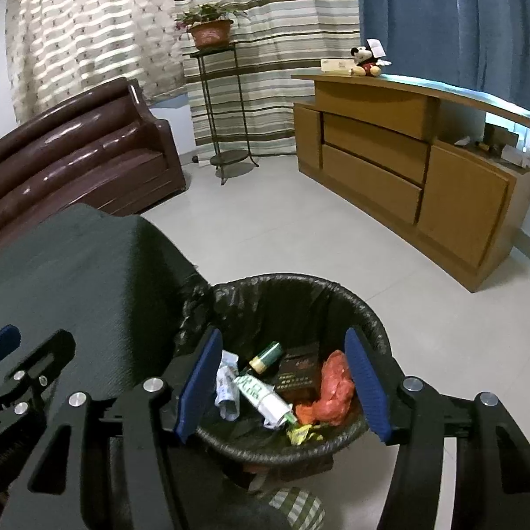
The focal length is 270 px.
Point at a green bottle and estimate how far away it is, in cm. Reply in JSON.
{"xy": [267, 357], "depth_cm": 35.2}
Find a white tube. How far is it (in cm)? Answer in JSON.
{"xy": [263, 397], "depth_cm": 28.5}
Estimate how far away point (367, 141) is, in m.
1.047
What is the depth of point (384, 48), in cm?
110.9
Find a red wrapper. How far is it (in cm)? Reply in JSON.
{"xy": [333, 388], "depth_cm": 29.4}
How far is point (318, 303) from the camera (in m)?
0.347
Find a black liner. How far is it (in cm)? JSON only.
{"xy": [285, 309], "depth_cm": 36.1}
